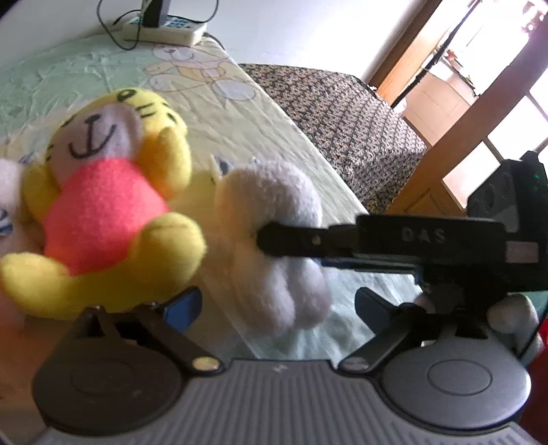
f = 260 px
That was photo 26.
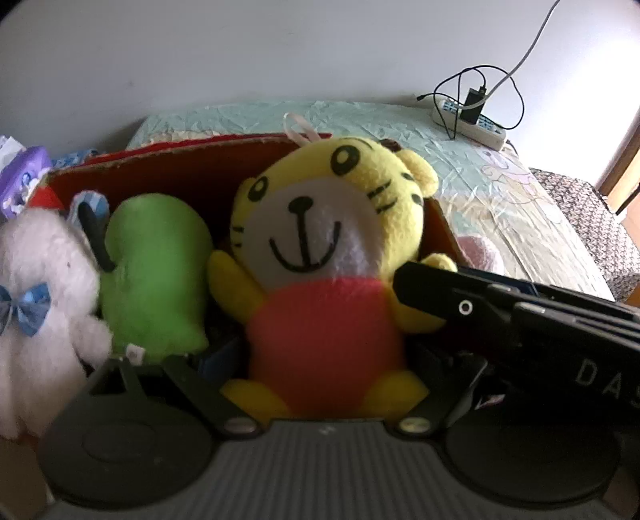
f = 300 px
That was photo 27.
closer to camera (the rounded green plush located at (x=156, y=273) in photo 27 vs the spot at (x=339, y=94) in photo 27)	the rounded green plush located at (x=156, y=273) in photo 27
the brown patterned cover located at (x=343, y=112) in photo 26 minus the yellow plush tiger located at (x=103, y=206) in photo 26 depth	584 mm
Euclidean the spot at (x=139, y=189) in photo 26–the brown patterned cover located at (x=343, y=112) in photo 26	700 mm
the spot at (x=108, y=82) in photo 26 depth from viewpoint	249 mm
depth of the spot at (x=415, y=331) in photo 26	80 mm
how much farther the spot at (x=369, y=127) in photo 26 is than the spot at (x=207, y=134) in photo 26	451 mm
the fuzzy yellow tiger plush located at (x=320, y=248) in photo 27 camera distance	138 mm
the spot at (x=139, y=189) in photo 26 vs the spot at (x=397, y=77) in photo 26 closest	the spot at (x=139, y=189) in photo 26
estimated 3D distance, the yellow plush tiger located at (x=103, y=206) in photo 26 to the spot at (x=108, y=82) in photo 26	279 mm
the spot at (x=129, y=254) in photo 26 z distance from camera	105 mm
